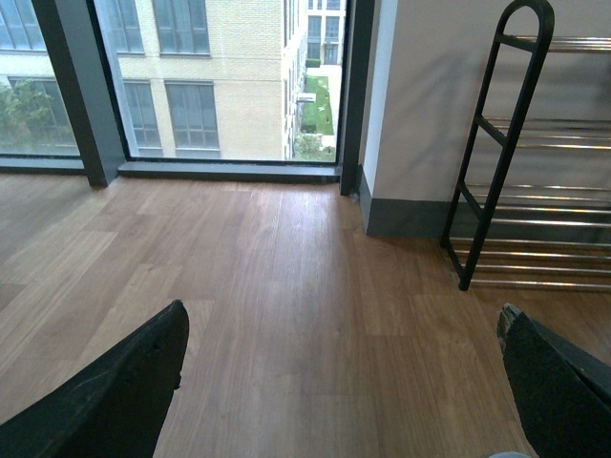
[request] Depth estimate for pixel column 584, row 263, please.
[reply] ~939 mm.
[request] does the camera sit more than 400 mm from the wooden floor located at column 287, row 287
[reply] Yes.
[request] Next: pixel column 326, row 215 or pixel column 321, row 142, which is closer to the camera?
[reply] Pixel column 326, row 215.
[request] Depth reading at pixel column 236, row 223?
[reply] ~1071 mm.
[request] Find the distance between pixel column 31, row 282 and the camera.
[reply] ~850 mm.
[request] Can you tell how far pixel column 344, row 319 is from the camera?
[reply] ~773 mm.
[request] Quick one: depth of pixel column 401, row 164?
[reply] ~938 mm.
